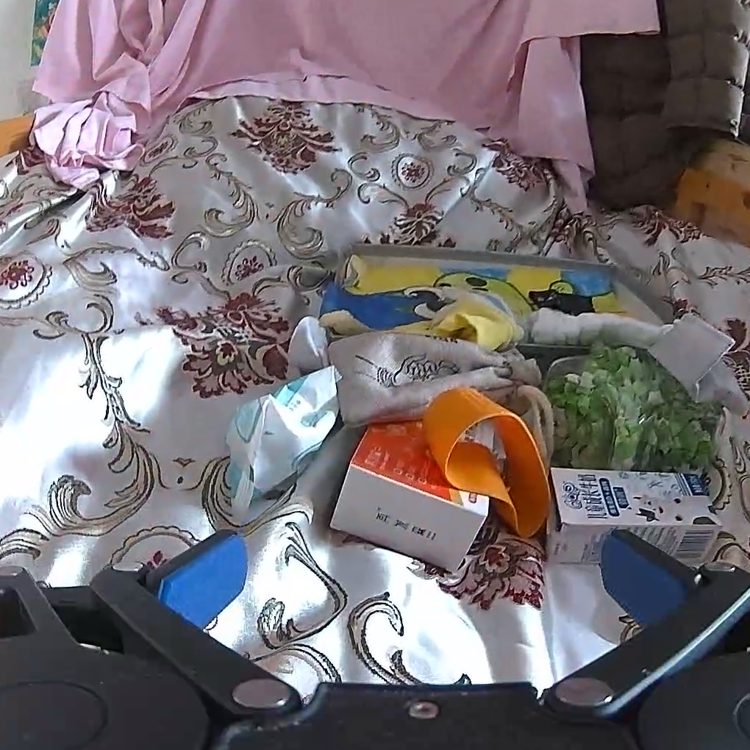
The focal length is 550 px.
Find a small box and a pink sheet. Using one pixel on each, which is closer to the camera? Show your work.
Small box: pixel (395, 501), depth ≈ 27.9 cm
Pink sheet: pixel (431, 6), depth ≈ 93.0 cm
Depths: 27.9 < 93.0
Closer: small box
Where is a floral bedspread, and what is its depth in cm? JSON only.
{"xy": [35, 391], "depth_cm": 25.8}
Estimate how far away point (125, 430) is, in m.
0.310
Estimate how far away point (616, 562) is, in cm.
12.4
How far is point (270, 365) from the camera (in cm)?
42.2
